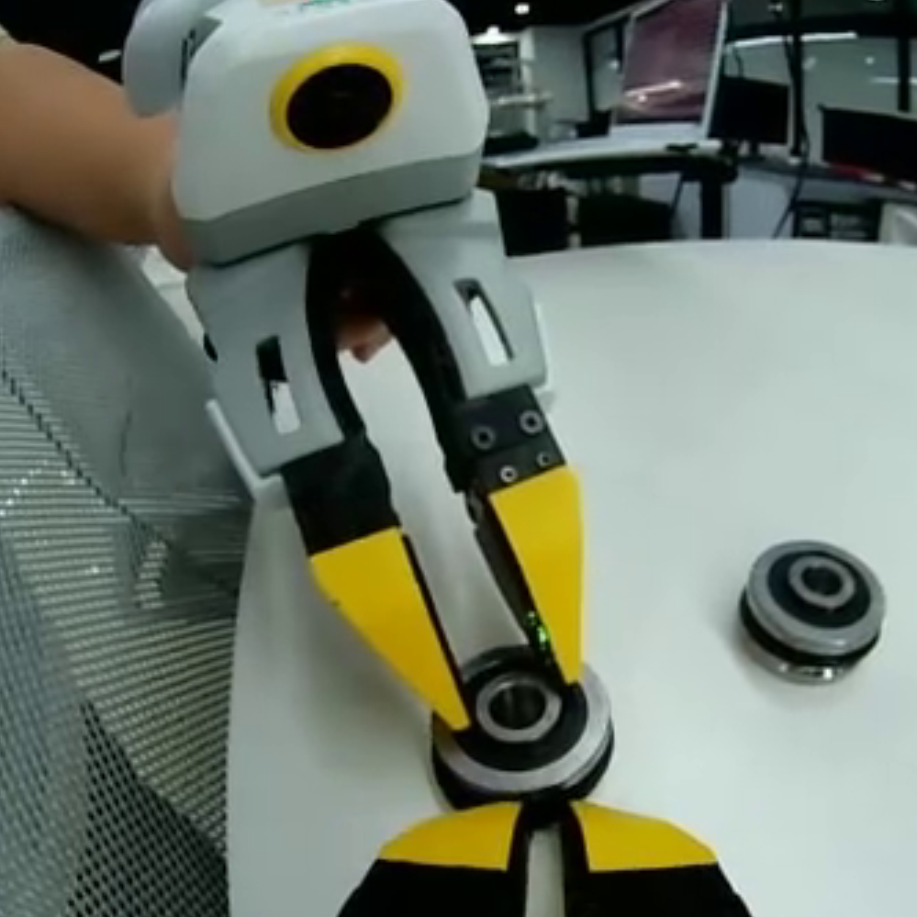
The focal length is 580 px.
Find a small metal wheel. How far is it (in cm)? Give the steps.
Position in the image: (535, 744)
Endpoints: (433, 732), (609, 718)
Size in pixels = √((609 − 433)² + (732 − 718)²) = 177 px
Actual size ≈ 4.0 cm
Depth = focal length × actual size ÷ size in pixels = 580 × 4.0 ÷ 177 = 13.1 cm
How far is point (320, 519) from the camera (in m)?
0.115
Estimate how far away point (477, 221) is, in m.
0.127
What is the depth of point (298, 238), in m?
0.111
